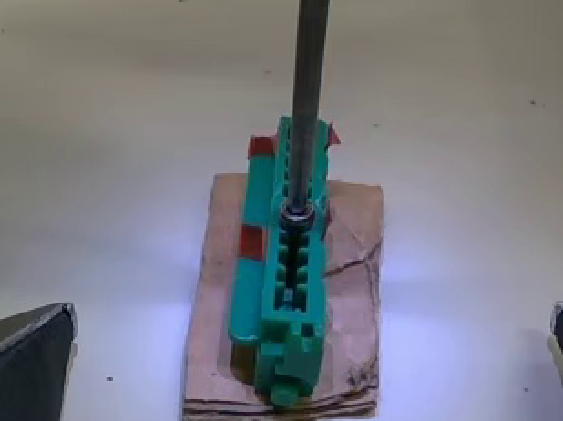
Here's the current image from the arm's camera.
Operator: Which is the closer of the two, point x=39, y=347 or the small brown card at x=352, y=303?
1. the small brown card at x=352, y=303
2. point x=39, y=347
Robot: 2. point x=39, y=347
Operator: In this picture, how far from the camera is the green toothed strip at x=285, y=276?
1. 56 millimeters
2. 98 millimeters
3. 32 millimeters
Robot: 2. 98 millimeters
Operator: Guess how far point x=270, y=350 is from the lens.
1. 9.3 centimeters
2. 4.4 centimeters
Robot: 1. 9.3 centimeters
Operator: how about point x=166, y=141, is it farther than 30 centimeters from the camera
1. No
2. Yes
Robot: 1. No
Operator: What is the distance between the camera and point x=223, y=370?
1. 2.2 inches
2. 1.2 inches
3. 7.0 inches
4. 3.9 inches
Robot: 4. 3.9 inches
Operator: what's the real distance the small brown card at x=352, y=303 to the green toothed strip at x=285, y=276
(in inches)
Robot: 0.6 inches.
